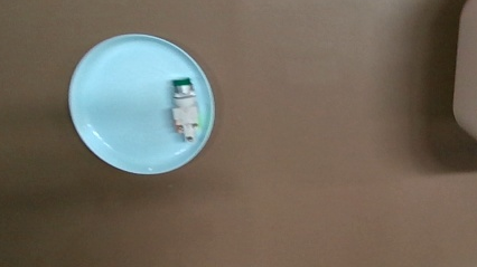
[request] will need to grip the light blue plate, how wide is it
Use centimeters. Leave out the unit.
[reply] 18.6
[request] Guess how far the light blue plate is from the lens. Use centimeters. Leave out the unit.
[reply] 56.2
